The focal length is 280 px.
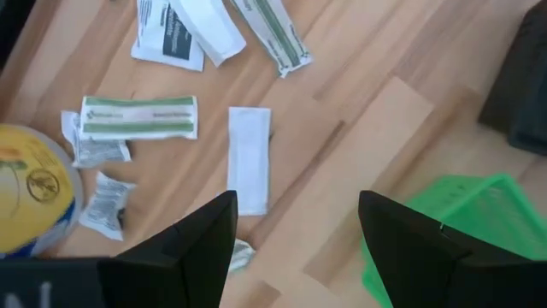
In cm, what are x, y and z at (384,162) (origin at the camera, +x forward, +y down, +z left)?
(22.3, 0.5, -8.8)

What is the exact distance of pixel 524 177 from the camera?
223 mm

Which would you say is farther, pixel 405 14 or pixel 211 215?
pixel 405 14

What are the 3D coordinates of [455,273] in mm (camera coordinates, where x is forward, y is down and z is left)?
(58, 25, -38)

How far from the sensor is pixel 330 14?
0.201 metres

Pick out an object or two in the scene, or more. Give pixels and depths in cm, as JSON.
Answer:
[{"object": "plain white strip", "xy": [249, 159], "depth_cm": 22.2}]

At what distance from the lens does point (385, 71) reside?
209mm

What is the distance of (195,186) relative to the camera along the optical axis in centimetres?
22.9

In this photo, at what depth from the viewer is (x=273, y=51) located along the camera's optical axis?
20.6 centimetres

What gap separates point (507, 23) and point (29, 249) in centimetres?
37.5

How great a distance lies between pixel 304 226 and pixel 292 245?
0.020m

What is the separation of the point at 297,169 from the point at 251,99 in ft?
0.217

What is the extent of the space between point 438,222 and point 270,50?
16.9 cm

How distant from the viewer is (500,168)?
8.74 inches

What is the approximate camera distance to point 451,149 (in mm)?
220

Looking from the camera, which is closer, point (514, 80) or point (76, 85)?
point (514, 80)

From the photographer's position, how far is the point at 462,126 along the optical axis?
21.6cm

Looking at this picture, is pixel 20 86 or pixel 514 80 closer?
pixel 514 80
